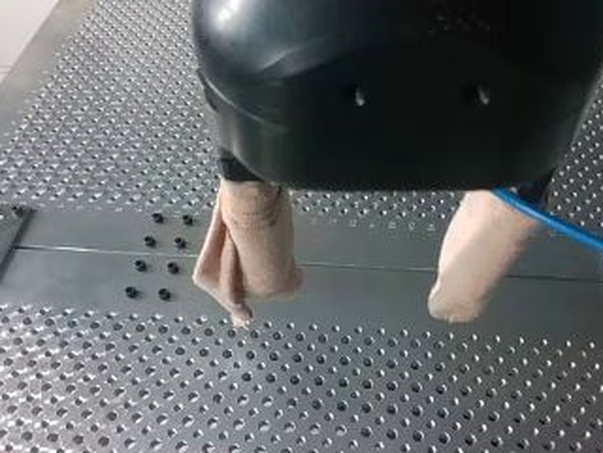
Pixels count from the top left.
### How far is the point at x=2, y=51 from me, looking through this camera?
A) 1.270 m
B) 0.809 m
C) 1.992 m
B) 0.809 m

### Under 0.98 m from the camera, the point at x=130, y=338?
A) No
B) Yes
B) Yes

